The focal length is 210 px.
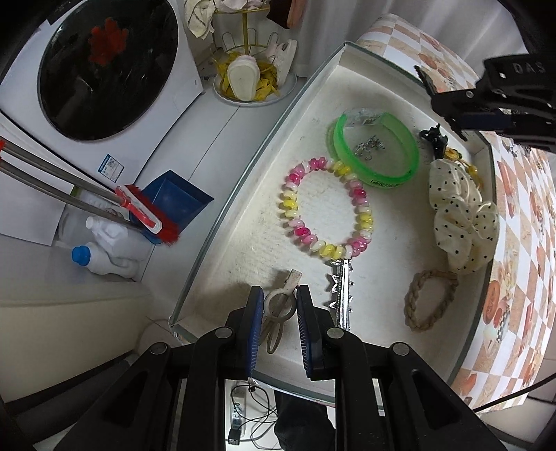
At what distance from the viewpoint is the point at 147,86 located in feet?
1.53

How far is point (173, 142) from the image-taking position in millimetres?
753

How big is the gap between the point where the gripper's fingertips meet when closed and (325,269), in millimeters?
34

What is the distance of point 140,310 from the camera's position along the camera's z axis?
1.959ft

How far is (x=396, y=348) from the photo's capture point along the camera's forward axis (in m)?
0.06

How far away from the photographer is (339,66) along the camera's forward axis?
0.18m

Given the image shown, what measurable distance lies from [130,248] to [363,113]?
0.70m

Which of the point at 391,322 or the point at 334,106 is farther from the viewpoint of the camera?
the point at 334,106

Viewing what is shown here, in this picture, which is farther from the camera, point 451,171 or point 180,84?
point 180,84

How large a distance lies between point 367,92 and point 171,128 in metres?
0.88

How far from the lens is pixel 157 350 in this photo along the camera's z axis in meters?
0.06

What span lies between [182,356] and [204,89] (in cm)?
111.5

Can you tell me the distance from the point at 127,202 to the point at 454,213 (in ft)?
2.20

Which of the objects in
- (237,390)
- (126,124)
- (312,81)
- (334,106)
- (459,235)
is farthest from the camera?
(237,390)

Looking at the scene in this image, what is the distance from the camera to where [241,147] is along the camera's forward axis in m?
0.78

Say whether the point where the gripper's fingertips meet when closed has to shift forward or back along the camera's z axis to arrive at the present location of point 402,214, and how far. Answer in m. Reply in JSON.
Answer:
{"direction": "forward", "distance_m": 0.019}

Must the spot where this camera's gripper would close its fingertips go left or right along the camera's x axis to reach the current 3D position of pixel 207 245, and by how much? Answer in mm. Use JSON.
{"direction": "left", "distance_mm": 39}

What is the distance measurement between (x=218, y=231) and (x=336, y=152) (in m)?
0.10

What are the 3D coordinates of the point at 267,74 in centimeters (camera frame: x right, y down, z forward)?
(-5.7, -73.0, 75.5)

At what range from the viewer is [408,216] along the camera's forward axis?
15.0 centimetres

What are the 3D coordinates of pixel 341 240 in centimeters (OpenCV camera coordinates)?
(4.2, 0.2, 14.4)

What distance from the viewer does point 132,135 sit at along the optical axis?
545mm

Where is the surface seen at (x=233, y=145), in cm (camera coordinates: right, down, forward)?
(-18.4, -36.2, 77.5)

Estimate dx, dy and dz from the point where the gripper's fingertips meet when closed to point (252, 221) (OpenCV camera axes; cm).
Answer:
(-1.9, -4.5, 1.4)

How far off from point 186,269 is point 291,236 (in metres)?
0.65

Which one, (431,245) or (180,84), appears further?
(180,84)

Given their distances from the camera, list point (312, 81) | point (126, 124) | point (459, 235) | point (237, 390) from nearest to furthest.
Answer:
point (459, 235) < point (312, 81) < point (126, 124) < point (237, 390)
